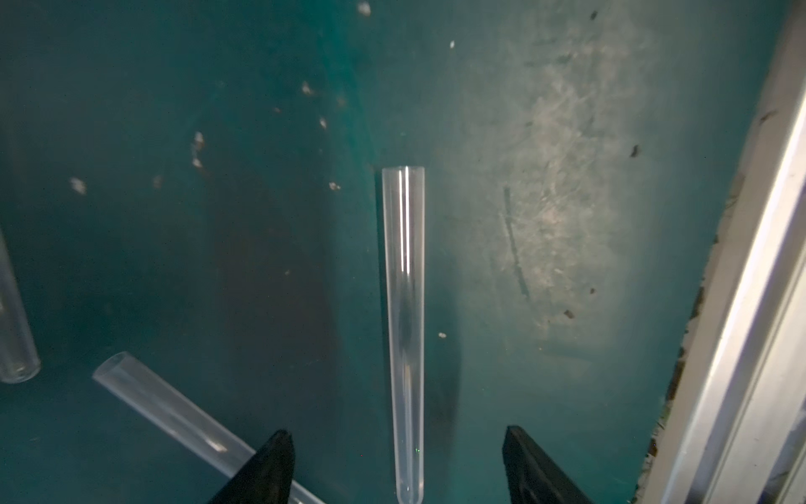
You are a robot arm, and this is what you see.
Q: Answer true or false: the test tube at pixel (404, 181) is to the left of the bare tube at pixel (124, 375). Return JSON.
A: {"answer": "false"}
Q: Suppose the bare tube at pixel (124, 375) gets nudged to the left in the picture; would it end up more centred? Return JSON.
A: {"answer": "no"}
